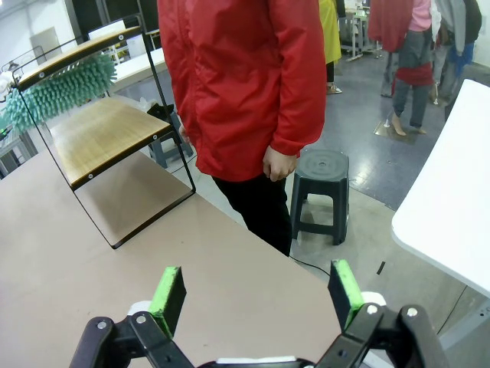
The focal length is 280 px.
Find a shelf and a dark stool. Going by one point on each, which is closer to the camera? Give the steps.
Shelf: pixel (99, 130), depth: about 51.8 cm
Dark stool: pixel (322, 172), depth: about 127.2 cm
Comparison: 51.8 < 127.2
Answer: shelf
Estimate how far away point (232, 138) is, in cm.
64.1
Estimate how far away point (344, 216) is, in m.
1.337
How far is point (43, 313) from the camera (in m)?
0.380
